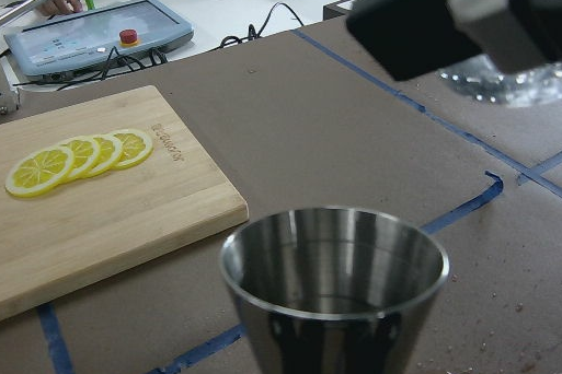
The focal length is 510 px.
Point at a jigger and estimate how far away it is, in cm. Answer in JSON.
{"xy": [334, 293], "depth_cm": 14.9}
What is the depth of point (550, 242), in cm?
38.7
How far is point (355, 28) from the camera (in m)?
0.135
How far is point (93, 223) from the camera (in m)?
0.391
